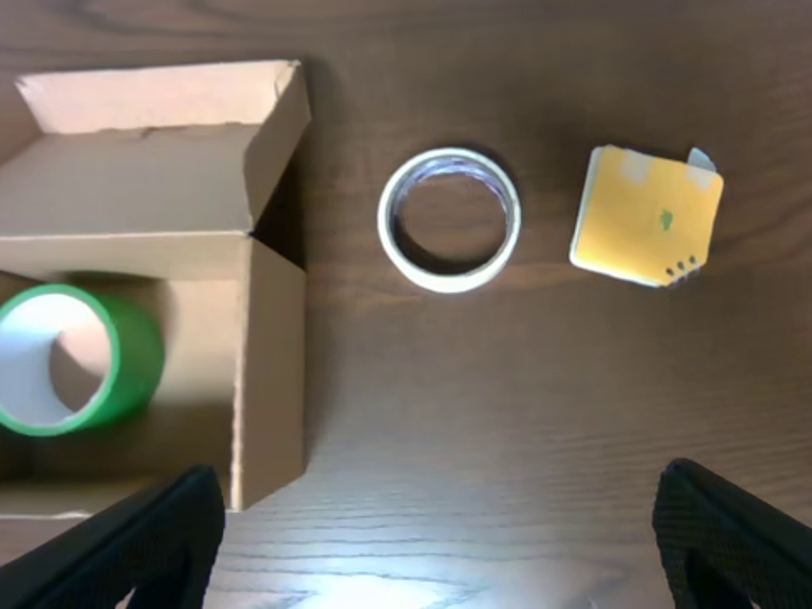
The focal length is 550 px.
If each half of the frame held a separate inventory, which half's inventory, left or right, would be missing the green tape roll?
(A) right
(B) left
(A)

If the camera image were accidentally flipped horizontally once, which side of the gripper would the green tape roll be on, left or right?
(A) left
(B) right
(B)

